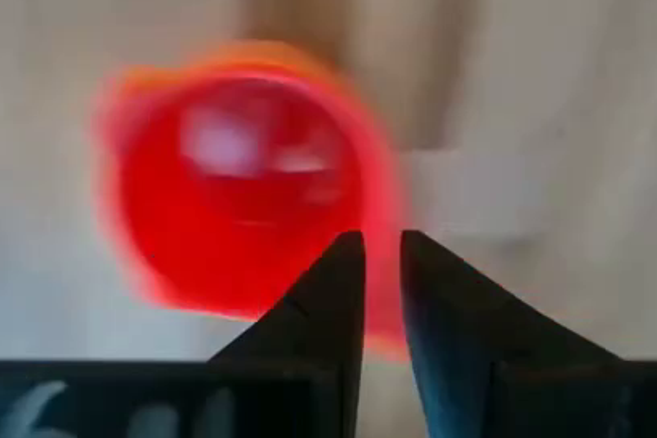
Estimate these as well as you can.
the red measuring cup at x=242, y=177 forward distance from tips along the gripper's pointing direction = 7.7 centimeters
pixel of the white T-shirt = Not found
